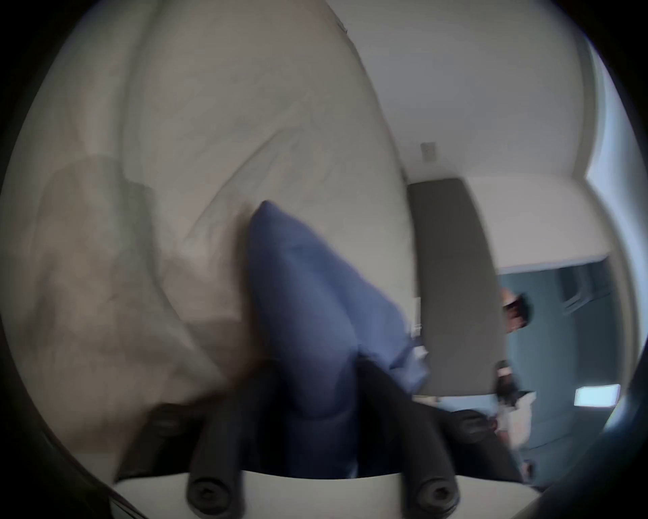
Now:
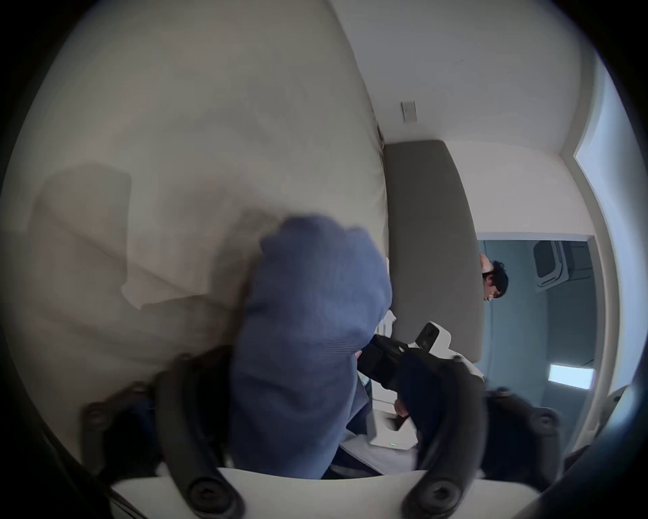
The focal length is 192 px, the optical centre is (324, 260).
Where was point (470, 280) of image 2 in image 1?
[492, 312]
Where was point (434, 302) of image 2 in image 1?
[459, 337]
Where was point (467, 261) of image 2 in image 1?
[491, 295]
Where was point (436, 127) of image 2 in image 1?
[458, 164]
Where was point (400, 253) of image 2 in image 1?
[427, 291]
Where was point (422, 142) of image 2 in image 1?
[444, 180]
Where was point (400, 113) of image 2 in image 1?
[422, 153]
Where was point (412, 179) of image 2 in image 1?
[436, 218]
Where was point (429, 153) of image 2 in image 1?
[452, 191]
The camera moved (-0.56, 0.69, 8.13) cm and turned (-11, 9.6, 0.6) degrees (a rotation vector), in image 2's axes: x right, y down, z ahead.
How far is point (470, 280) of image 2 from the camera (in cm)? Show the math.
In image 1: (492, 312)
Lens distortion: too large to triangulate
Depth by eye ~ 75.3 cm
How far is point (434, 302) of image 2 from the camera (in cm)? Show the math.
In image 1: (459, 337)
Lens distortion: too large to triangulate
Depth by eye ~ 79.5 cm
